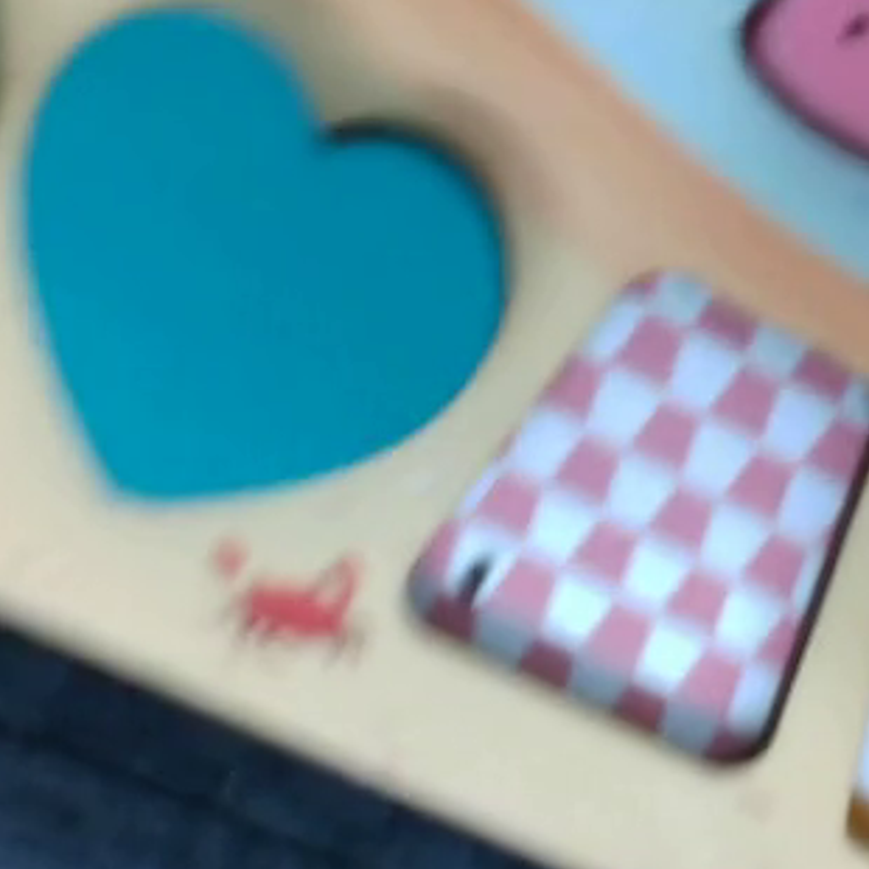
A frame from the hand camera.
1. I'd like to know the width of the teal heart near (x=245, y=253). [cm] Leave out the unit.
3.0
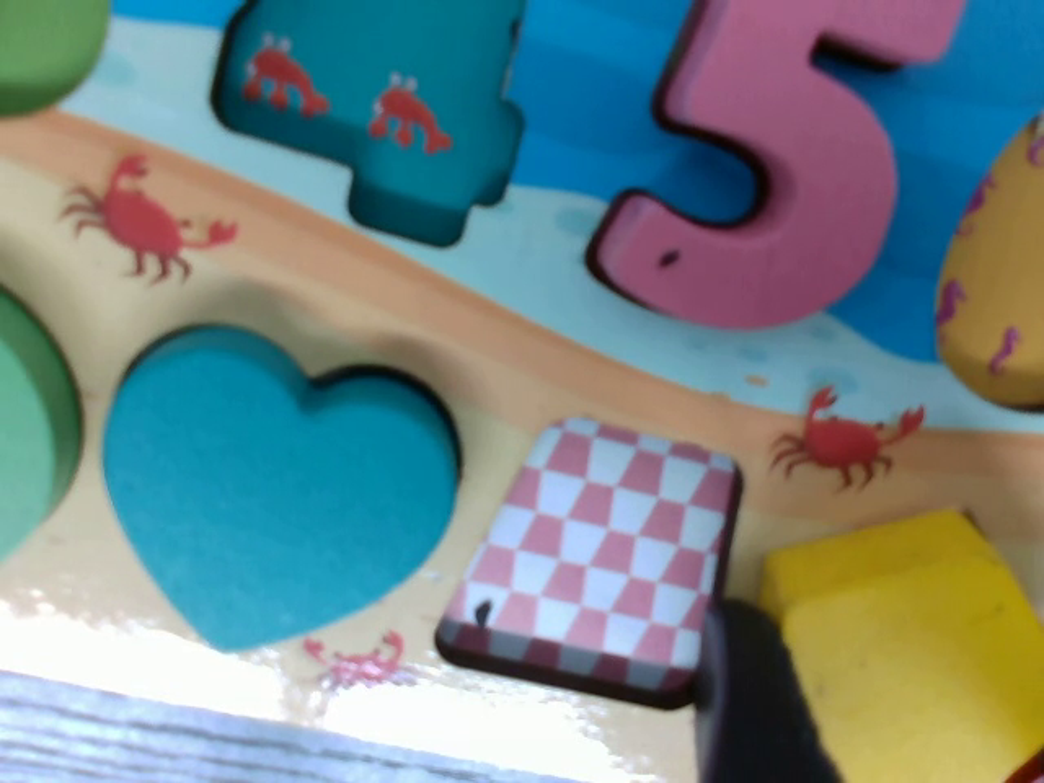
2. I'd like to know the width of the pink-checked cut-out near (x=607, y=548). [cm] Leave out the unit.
2.8
